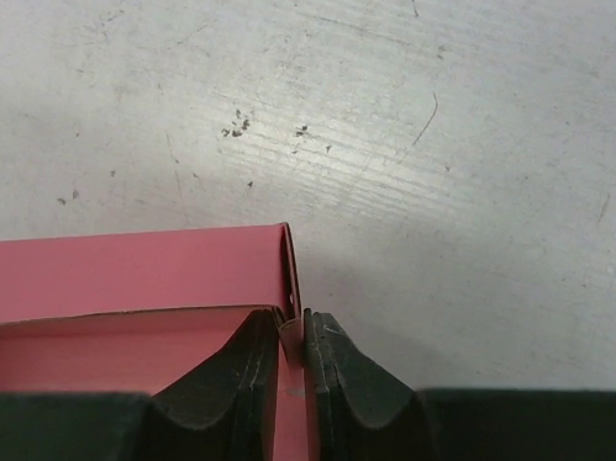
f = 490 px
The front-to-back separation from the spot at 221,370 back to the spot at 231,163 is 10.0 cm.
The front-to-back separation from the spot at 230,408 back to the spot at 282,206 is 11.9 cm.
The range from the camera to the spot at 591,303 is 17.2 cm.
As far as I can tell, the spot at 552,194 is 17.3 cm from the camera.
From the viewpoint of this photo, the spot at 522,217 is 17.5 cm away.
In the real scene, the spot at 591,303 and the spot at 231,163 are separated by 14.1 cm, point to point.
Taking depth into account, the spot at 552,194 and the spot at 522,217 are 1.3 cm apart.
